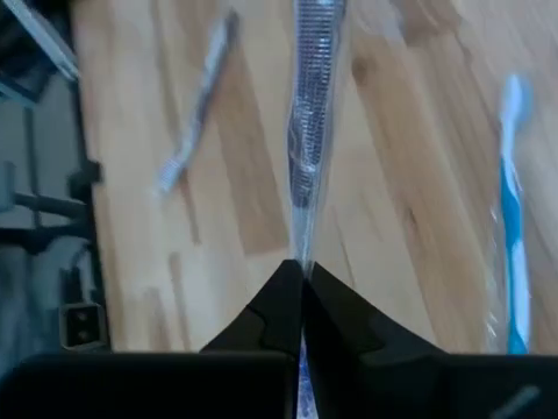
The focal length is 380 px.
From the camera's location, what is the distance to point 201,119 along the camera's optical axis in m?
0.369

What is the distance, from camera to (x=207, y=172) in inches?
14.15

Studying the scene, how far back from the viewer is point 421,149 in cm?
27.3

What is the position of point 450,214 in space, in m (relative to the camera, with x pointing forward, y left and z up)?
(0.260, -0.116, -0.004)

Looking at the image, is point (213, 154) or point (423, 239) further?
point (213, 154)

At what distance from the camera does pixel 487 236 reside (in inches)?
9.77

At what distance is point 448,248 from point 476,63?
5.04 inches

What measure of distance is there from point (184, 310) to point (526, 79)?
1.066ft

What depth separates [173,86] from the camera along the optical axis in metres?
0.392

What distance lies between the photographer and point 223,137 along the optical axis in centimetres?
35.5

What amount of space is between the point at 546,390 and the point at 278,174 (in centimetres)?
29.3

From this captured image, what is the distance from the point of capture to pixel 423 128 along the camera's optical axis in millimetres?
273

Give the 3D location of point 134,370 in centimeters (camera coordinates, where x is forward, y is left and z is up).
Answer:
(3.4, 1.3, -1.5)

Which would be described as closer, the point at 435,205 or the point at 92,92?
the point at 435,205

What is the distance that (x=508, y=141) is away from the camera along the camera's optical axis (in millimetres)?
246

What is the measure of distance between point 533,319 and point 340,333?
22.5cm

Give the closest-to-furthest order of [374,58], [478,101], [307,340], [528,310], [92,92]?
[307,340] < [528,310] < [478,101] < [374,58] < [92,92]

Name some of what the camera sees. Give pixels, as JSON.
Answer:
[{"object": "clear-wrapped toothbrush", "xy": [308, 105]}, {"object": "wrapped toothbrush", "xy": [300, 239]}]
